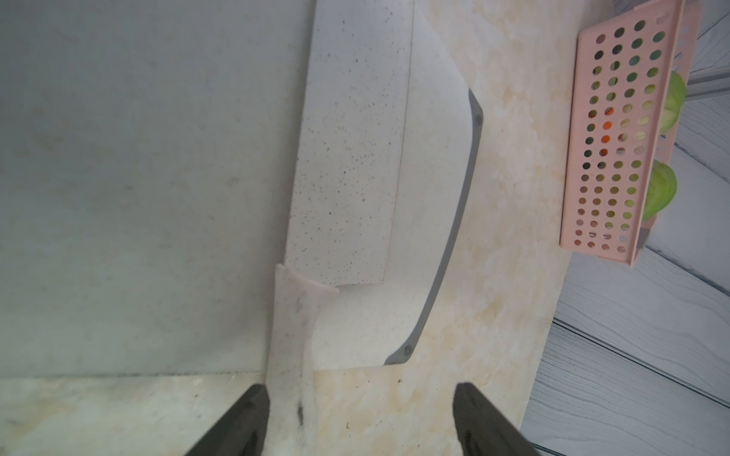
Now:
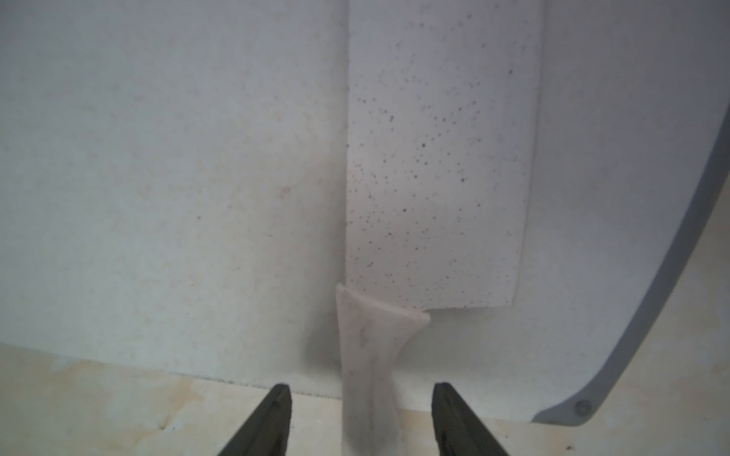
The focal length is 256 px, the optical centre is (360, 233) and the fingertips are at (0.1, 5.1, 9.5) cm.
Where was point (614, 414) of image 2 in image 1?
[419, 353]
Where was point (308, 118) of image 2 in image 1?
[263, 127]
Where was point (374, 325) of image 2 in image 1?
[307, 296]
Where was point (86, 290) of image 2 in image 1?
out of view
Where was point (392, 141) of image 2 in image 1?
[327, 164]
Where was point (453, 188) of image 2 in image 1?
[358, 203]
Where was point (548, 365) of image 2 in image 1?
[394, 324]
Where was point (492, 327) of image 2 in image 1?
[369, 299]
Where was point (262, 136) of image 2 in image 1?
[219, 129]
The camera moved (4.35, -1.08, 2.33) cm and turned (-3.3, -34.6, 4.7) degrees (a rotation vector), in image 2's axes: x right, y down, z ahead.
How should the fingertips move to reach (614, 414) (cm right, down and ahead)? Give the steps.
In image 1: (419, 353)
Lens distortion: small
With the camera's turn undone = (419, 353) rotated by (3.3, 34.6, -4.7) degrees = (650, 369)
Disparity in y = 369 - 414 = -45 px
Pixels from centre = 369 - 233 = 136 px
Depth = (focal length * move down - pixels from centre * move ahead) / disparity = (256 * (-1.08) - 136 * 2.33) / (-45) = (-276.48 - 316.88) / (-45) = -593.36 / (-45) = 13.2 cm
Right of the camera ~ 13.2 cm
Down from the camera ~ 8.7 cm
From the fingertips = (right, down, depth) - fingertips = (13.2, 8.7, 13.2) - (0.1, 5.1, 9.5) = (13.1, 3.6, 3.7) cm
Between the fingers? no
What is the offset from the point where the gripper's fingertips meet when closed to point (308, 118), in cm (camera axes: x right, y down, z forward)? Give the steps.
In image 1: (263, 127)
Lens distortion: small
With the camera's turn undone = (263, 127) rotated by (3.3, 34.6, -4.7) degrees = (414, 116)
Disparity in x = 414 - 308 = 106 px
Pixels from centre = 414 - 360 = 54 px
Depth = (focal length * move right - pixels from centre * move ahead) / disparity = (256 * 4.35 - 54 * 2.33) / 106 = (1113.6 - 125.82) / 106 = 987.78 / 106 = 9.3 cm
Right of the camera ~ -1.9 cm
Down from the camera ~ -3.9 cm
From the fingertips = (right, down, depth) - fingertips = (-1.9, -3.9, 9.3) - (0.1, 5.1, 9.5) = (-2.0, -9.0, -0.2) cm
Between the fingers? no
